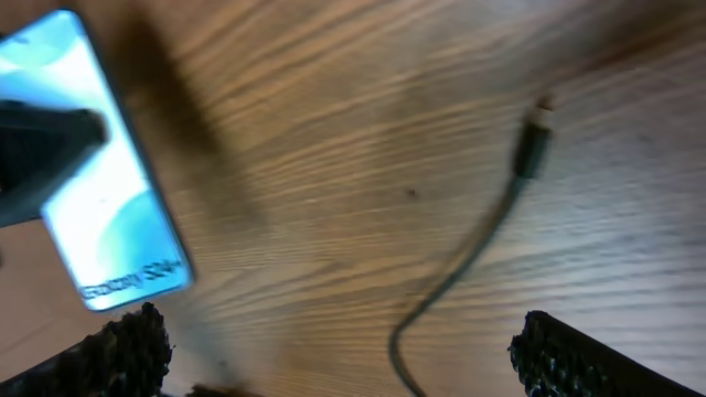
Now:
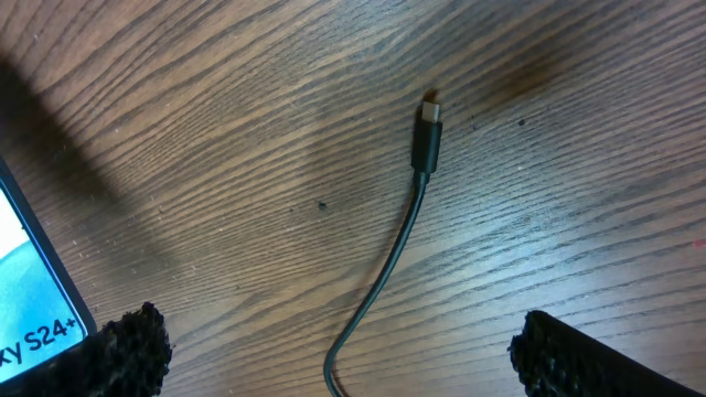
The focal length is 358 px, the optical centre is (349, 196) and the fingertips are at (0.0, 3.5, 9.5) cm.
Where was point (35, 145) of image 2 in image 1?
[166, 106]
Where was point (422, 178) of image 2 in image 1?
[519, 183]
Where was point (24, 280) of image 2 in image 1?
[144, 222]
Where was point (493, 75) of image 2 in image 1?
[622, 86]
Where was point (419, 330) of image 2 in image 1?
[487, 325]
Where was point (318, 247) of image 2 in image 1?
[401, 231]
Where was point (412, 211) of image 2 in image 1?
[502, 212]
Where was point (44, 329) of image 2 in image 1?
[156, 265]
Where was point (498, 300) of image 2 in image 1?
[578, 312]
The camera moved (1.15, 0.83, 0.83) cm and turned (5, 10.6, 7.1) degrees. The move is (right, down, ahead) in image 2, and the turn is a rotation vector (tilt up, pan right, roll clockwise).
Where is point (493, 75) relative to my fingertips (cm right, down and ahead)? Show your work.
Same point in image 1: (622, 86)
Lens distortion: small
With the camera's turn undone = (622, 86) rotated by (-5, -10.6, -7.1) degrees = (513, 104)
Shift in y = 104 − 75 = 29 px
Pixels from centre = 104 − 196 = -92 px
Depth = (focal length × move down − pixels from centre × move ahead) ÷ shift = (358 × 0.83 − (-92) × 0.83) ÷ 29 = (297.14 − (-76.36)) ÷ 29 = 373.5 ÷ 29 = 12.9 cm
Right of the camera = (x − centre x) × depth ÷ focal length = (493 − 349) × 12.9 ÷ 358 = 5.2 cm
Down from the camera = (y − centre y) × depth ÷ focal length = (75 − 196) × 12.9 ÷ 358 = -4.4 cm
Offset = (right, down, depth) − fingertips = (5.2, -4.4, 12.9) − (0.0, 3.5, 9.5) = (5.2, -7.9, 3.4) cm
Would closing now pinch that exact spot? no
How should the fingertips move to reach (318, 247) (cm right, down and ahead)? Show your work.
Same point in image 1: (401, 231)
Lens distortion: small
With the camera's turn undone = (401, 231) rotated by (-5, -10.6, -7.1) degrees = (341, 260)
Shift in x = 341 − 318 = 23 px
Pixels from centre = 341 − 349 = -8 px
Depth = (focal length × move right − pixels from centre × move ahead) ÷ shift = (358 × 1.15 − (-8) × 0.83) ÷ 23 = (411.7 − (-6.64)) ÷ 23 = 418.34 ÷ 23 = 18.2 cm
Right of the camera = (x − centre x) × depth ÷ focal length = (318 − 349) × 18.2 ÷ 358 = -1.6 cm
Down from the camera = (y − centre y) × depth ÷ focal length = (247 − 196) × 18.2 ÷ 358 = 2.6 cm
Offset = (right, down, depth) − fingertips = (-1.6, 2.6, 18.2) − (0.0, 3.5, 9.5) = (-1.6, -0.9, 8.7) cm
Would closing now pinch that exact spot? no
